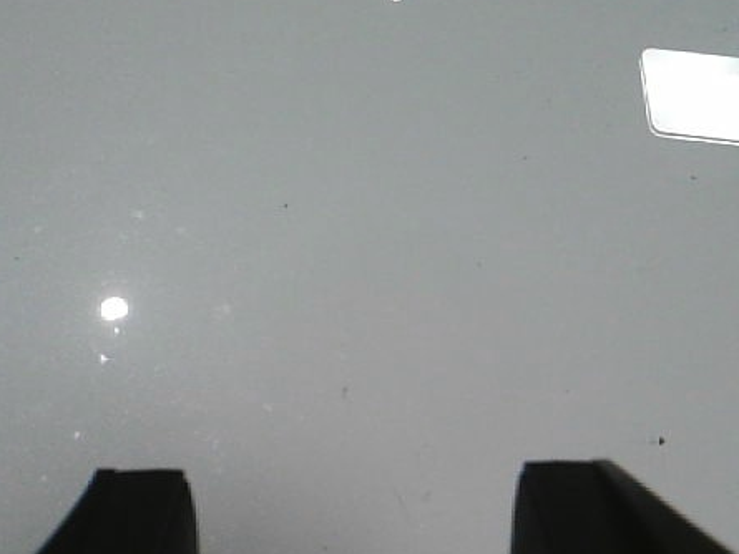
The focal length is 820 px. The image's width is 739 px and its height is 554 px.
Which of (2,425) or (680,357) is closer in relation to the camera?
(2,425)

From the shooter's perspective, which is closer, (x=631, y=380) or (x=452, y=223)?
(x=631, y=380)

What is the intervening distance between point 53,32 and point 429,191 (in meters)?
0.252

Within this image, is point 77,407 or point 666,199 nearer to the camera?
point 77,407

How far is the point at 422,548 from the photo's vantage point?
348 millimetres

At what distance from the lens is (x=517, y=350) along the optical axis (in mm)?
409

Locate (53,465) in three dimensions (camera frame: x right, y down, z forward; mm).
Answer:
(-138, 82, 351)

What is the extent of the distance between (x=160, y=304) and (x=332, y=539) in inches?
5.66

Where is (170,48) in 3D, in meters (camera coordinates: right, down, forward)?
(-0.123, -0.140, 0.505)

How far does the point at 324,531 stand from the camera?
0.347 metres

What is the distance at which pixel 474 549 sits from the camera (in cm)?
35.0

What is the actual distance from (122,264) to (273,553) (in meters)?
0.166

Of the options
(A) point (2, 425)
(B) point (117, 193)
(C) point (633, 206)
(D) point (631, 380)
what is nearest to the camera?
(A) point (2, 425)

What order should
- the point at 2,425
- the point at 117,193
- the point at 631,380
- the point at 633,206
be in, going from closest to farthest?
the point at 2,425 → the point at 631,380 → the point at 117,193 → the point at 633,206

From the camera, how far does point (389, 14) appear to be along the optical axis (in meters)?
0.544

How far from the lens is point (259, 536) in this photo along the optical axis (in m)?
0.343

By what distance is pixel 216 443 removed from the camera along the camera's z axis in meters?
0.364

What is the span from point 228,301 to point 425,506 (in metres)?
0.139

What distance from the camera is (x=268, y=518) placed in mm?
348

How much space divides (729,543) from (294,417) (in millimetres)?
199

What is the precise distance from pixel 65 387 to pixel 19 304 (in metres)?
0.053

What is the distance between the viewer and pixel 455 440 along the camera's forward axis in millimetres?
378

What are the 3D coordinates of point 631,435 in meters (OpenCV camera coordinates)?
(0.123, 0.075, 0.390)
